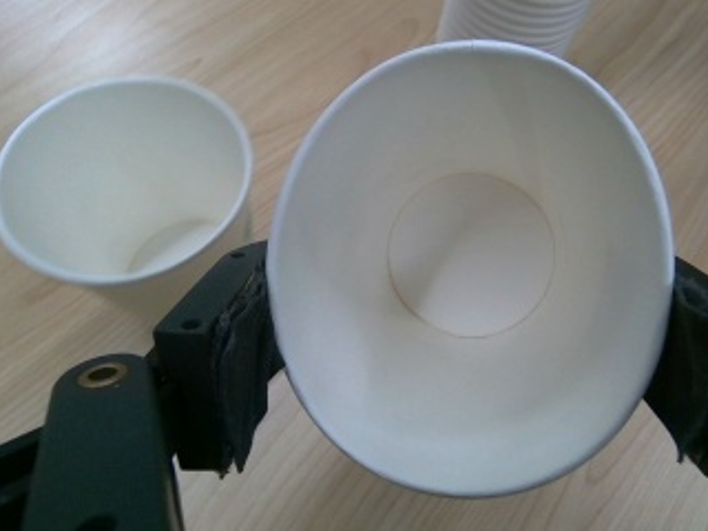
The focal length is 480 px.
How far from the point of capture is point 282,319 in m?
0.085

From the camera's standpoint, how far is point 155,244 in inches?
8.86

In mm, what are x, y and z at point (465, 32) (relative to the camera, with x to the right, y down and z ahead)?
(58, -121, 244)

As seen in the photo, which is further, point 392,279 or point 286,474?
point 286,474

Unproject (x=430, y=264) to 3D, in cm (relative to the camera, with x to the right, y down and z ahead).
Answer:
(2.1, 0.0, 13.1)

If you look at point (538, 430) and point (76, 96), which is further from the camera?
point (76, 96)

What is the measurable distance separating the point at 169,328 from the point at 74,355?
15.8 centimetres

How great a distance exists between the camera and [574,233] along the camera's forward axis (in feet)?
0.335

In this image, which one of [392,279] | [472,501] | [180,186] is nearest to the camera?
[392,279]

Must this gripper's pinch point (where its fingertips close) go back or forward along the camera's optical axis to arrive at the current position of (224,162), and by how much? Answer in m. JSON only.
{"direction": "forward", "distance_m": 0.067}

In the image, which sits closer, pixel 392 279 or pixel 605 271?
pixel 605 271

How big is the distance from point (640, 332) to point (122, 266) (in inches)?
7.92

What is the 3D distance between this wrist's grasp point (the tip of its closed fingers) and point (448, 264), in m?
0.020

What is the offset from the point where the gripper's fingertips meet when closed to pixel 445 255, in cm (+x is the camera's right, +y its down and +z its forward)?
(0.5, -0.5, 1.9)

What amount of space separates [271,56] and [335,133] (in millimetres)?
218

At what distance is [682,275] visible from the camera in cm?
7.9

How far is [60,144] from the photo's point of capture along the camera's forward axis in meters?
0.162

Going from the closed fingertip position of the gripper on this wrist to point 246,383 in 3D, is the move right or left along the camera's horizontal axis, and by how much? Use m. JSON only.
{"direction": "left", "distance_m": 0.037}

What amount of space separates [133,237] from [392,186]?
0.148 meters

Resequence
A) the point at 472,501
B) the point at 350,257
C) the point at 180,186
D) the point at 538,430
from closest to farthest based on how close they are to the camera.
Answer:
the point at 538,430 < the point at 350,257 < the point at 472,501 < the point at 180,186

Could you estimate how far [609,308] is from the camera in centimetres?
8.7

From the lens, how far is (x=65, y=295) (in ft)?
0.699

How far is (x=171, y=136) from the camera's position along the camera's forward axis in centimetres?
17.7

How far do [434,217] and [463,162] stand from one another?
18 millimetres

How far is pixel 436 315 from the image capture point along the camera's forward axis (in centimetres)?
13.3

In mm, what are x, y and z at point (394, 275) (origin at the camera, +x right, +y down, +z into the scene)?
(12, 3, 134)

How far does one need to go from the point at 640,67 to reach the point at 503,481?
1.021 feet
